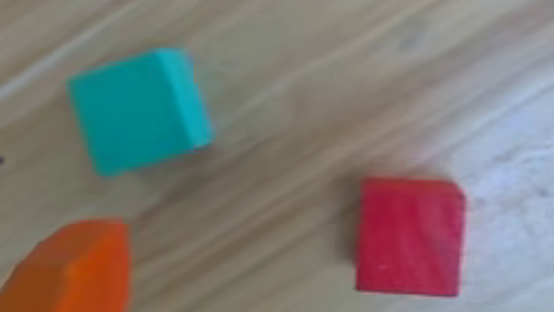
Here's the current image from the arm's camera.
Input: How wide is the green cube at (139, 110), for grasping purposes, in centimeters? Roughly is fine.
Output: I'd put it at 5 centimeters.
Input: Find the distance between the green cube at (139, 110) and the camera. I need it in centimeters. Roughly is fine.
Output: About 33 centimeters.
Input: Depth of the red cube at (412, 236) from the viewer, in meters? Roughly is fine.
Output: It's roughly 0.33 meters from the lens.
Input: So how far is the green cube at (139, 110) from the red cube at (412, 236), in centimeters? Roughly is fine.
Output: It comes to 11 centimeters.
